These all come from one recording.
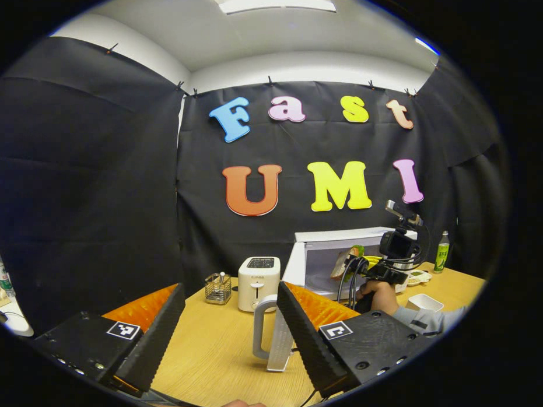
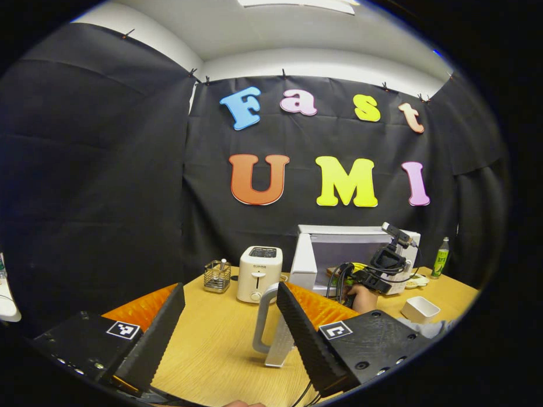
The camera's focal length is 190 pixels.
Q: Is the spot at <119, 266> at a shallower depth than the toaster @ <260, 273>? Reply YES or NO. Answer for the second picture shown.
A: NO
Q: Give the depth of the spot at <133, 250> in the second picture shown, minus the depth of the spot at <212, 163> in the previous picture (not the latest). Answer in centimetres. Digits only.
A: -33
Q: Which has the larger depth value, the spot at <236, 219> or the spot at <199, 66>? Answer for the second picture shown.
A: spot at <199, 66>
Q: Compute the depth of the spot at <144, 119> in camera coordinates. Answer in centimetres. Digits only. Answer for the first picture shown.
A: 69
